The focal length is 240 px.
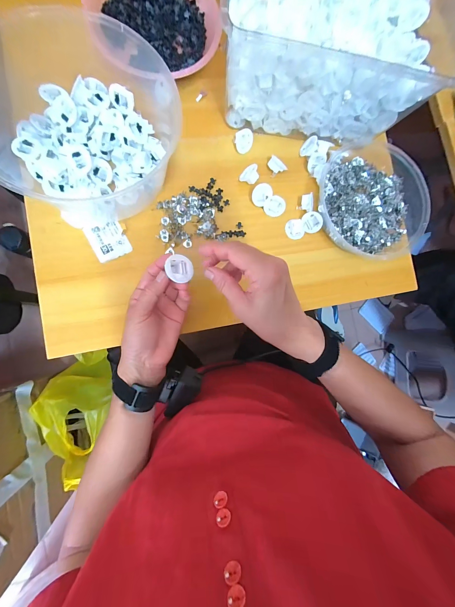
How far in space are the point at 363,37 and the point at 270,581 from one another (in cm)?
52.9

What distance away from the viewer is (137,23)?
364 millimetres

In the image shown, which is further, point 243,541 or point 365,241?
point 365,241

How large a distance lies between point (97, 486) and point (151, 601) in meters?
0.14

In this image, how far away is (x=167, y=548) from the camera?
0.20 metres

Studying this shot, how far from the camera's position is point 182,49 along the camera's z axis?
384 mm

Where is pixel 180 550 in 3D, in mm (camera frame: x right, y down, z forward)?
(-38, 198, 193)

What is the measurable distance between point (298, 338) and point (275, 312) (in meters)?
0.04

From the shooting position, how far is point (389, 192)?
0.41m

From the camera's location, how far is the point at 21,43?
0.34 m

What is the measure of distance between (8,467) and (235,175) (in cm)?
69.4

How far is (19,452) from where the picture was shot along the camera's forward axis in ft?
1.67

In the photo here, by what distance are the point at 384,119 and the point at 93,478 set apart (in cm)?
61.7

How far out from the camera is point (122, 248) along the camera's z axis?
1.163 ft

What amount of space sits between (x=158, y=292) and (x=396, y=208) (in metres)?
0.42

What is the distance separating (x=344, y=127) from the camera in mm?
381

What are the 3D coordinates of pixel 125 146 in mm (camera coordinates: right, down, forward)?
(-142, -218, 336)

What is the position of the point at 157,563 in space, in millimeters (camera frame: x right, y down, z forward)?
(-55, 204, 190)

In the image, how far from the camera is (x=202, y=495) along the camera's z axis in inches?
8.80

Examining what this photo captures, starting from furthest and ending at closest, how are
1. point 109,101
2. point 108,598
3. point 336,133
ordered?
point 336,133 > point 109,101 > point 108,598

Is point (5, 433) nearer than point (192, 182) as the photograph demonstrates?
No

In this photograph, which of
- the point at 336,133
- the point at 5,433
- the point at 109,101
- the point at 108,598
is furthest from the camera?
the point at 5,433

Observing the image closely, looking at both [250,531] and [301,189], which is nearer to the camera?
[250,531]
